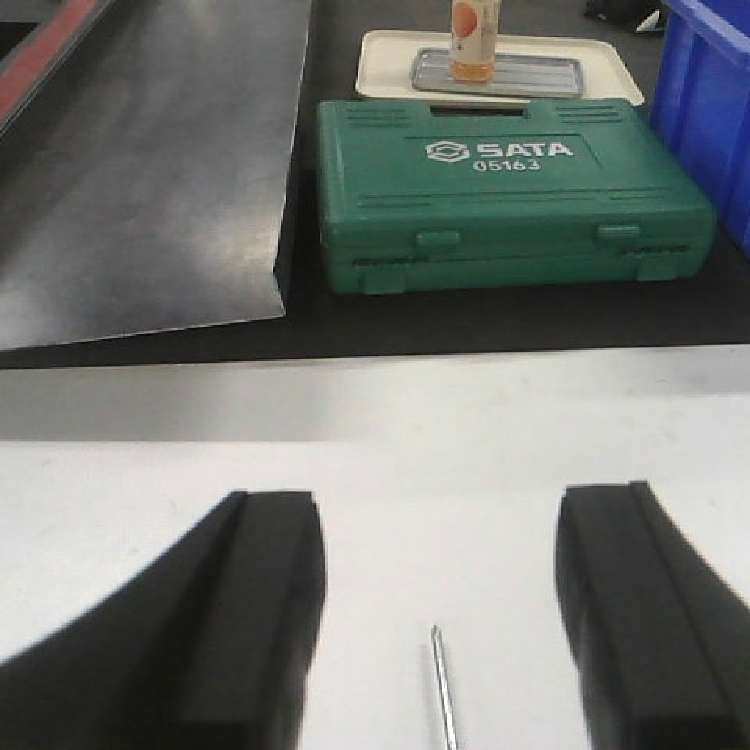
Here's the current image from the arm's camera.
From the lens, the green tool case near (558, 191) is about 68 cm away.
